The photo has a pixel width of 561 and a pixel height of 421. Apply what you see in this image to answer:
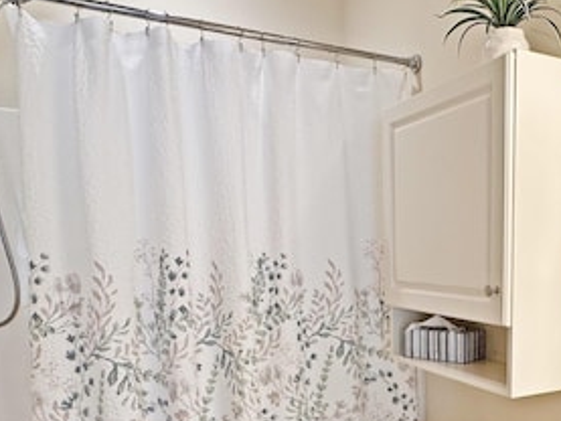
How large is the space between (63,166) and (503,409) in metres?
1.43

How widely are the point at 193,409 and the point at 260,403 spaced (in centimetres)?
20

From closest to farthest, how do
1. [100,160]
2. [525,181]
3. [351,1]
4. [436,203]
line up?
[525,181] < [436,203] < [100,160] < [351,1]

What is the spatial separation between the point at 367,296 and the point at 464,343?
474 millimetres

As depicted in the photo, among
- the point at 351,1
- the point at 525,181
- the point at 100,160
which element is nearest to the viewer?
the point at 525,181

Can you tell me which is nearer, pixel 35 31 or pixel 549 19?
pixel 549 19

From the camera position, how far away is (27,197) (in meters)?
1.81

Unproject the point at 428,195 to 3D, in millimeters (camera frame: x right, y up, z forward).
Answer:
(411, 43, 1575)

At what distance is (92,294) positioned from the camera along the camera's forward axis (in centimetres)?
178

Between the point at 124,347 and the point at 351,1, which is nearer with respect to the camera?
the point at 124,347

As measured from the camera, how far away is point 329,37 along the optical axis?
2.74 metres

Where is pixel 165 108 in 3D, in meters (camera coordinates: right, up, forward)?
(-0.30, 0.28, 1.89)

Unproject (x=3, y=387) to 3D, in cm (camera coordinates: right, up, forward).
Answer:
(-96, -66, 228)

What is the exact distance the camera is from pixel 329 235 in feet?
6.46

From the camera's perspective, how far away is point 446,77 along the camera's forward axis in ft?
6.21

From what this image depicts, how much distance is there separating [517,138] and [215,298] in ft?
3.43

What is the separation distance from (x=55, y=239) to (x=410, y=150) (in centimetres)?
101

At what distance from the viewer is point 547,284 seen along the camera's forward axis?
1.24m

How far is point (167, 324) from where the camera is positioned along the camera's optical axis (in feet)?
5.97

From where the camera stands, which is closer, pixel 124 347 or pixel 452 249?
pixel 452 249

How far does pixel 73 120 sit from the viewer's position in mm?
1858

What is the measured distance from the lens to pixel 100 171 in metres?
1.82

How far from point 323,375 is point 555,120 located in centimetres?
111
